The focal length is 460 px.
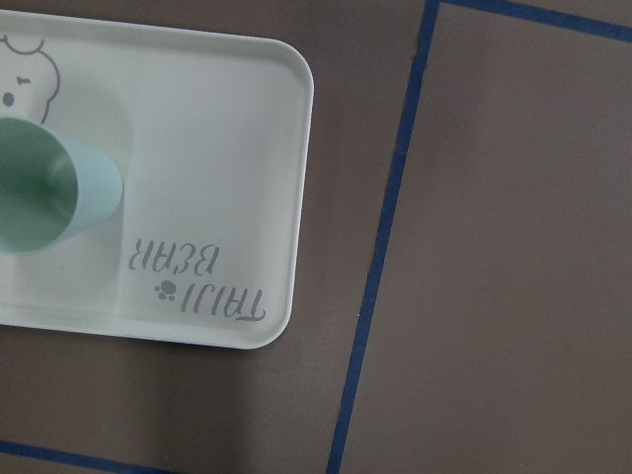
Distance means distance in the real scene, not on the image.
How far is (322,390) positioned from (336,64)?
0.246 m

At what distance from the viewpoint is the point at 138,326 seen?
34.5 cm

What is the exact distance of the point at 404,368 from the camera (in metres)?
0.356

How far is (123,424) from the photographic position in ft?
1.171

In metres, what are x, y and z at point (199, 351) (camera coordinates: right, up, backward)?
(-0.090, -0.089, -0.351)

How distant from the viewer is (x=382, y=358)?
0.355 meters

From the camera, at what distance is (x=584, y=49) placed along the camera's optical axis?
331mm

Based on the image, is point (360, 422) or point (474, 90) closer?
point (474, 90)

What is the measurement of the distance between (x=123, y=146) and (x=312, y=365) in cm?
21.6

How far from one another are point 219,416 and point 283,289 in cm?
11.3

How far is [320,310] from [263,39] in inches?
7.91

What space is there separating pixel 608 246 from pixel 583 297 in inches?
1.72

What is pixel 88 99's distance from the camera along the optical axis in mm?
328

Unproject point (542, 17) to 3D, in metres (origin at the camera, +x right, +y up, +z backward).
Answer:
(0.163, 0.158, -0.328)

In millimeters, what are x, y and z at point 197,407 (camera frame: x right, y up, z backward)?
(-94, -134, -356)

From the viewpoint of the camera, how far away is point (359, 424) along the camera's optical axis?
36.0cm

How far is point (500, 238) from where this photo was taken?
1.135 ft

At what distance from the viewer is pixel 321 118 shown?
1.094 ft

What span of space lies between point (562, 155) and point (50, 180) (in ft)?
1.236

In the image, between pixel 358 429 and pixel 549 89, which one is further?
pixel 358 429
